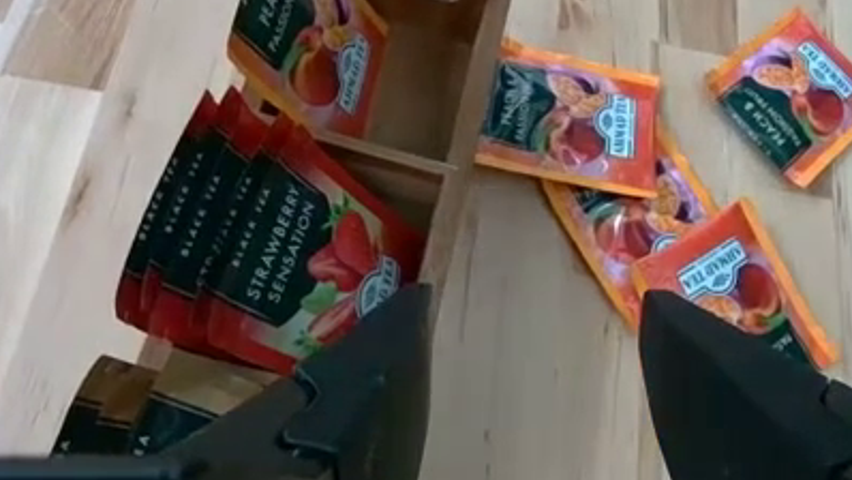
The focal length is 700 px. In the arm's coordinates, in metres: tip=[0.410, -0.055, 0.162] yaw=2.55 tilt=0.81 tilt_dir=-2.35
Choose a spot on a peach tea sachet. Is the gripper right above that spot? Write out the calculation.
Peach tea sachet: pixel (795, 93)
Where the gripper would land: (440, 439)
Gap right in the picture ≈ 0.159 m
Gap up in the picture ≈ 0.153 m
Picture right, in the arm's axes = (cos(yaw), sin(yaw)) = (cos(2.55), sin(2.55)) = (-0.830, 0.558)
Picture up, in the arm's axes = (-sin(yaw), cos(yaw)) = (-0.558, -0.830)
Move = gap right × picture right + gap up × picture up = 0.159 × (-0.830, 0.558) + 0.153 × (-0.558, -0.830) = (-0.217, -0.038) m
Target = tip + move = (0.410, -0.055) + (-0.217, -0.038) = (0.193, -0.093) m
Distance to move = √((-0.217)² + (-0.038)²) = 0.220 m
Lined up (within 0.02 m)? 0.220 ≥ 0.02, so no
